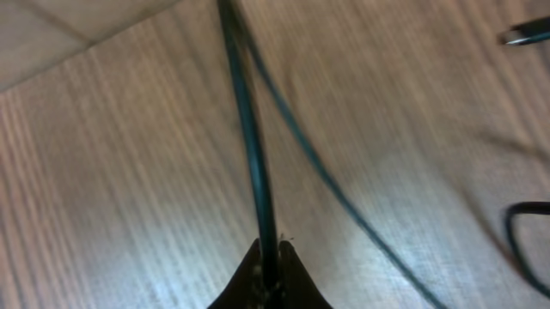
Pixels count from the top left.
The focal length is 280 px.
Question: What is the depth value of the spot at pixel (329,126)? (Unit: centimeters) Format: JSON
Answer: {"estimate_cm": 15.4}

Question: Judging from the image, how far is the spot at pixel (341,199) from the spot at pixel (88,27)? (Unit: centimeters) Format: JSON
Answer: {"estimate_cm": 17.1}

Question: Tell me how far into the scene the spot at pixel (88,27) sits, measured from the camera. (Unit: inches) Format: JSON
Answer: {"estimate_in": 6.1}

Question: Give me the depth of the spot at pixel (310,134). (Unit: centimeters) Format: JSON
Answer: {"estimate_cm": 15.4}

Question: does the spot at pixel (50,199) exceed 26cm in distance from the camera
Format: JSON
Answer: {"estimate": false}

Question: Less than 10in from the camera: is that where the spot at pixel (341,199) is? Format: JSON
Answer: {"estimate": true}

